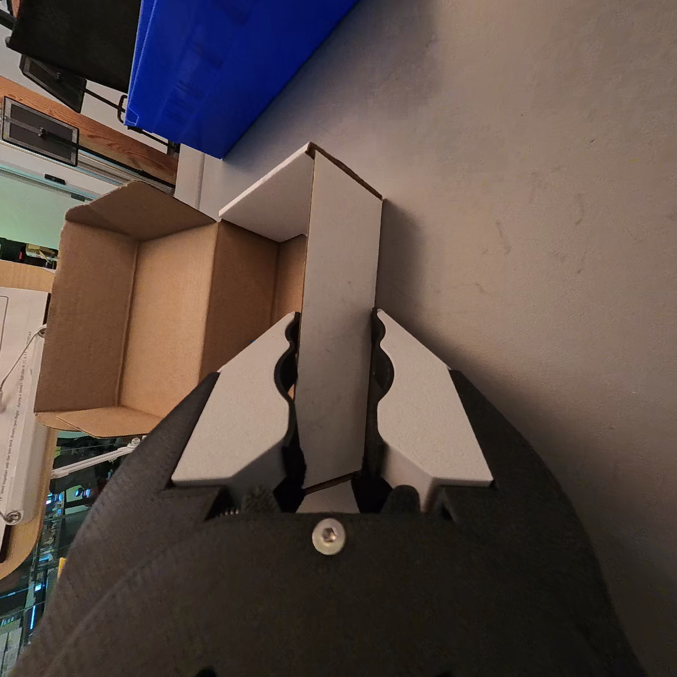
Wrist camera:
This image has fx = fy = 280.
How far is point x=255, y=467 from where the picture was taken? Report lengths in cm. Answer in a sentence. It's roughly 6.6 centimetres from the lens.
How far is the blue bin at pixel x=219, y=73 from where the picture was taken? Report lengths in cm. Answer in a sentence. It's roughly 25.0 centimetres from the lens.
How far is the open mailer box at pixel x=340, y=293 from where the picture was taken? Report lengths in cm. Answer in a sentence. It's roughly 13.5 centimetres from the lens.
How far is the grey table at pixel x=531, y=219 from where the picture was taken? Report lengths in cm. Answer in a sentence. It's roughly 10.7 centimetres from the lens.
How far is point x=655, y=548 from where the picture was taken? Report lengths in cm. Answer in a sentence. It's roughly 7.7 centimetres from the lens.
